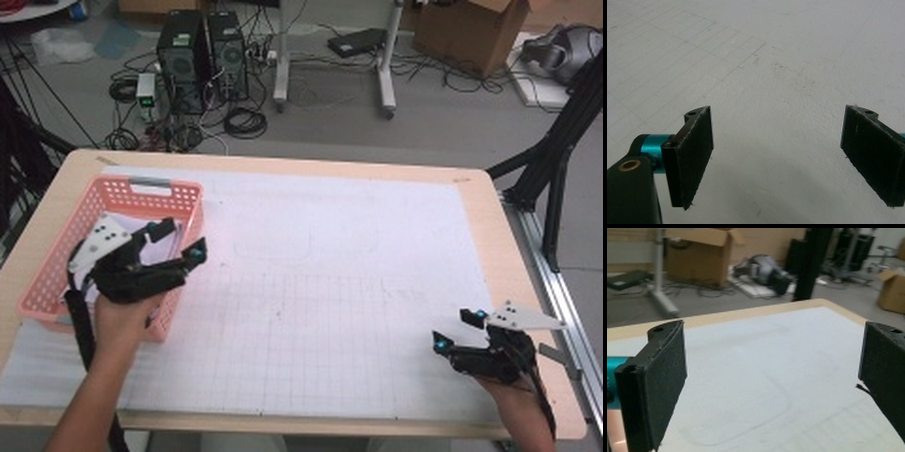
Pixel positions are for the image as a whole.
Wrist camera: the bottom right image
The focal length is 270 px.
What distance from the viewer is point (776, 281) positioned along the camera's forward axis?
2533mm

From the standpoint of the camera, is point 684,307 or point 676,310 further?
point 684,307

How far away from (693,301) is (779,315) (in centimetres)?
163.1

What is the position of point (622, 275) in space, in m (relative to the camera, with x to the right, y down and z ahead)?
(-1.133, -0.545, 2.206)

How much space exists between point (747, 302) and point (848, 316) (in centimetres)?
167.0

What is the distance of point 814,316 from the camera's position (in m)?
0.62

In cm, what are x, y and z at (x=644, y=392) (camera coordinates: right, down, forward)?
(-2.8, 1.3, 6.8)

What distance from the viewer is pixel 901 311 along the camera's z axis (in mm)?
2692

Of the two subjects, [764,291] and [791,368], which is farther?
[764,291]

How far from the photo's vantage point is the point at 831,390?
0.39m

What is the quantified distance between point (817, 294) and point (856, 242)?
137.2 centimetres

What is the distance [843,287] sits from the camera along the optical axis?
316.6 centimetres

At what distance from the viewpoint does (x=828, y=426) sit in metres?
0.33

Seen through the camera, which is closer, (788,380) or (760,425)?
(760,425)

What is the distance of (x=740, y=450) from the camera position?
0.907 ft

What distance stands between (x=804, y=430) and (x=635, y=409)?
275mm

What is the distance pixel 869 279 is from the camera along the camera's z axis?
3.50m

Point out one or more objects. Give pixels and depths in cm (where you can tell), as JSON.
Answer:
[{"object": "table", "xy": [745, 314]}, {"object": "white gridded sheet", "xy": [757, 375], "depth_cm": 38.6}]
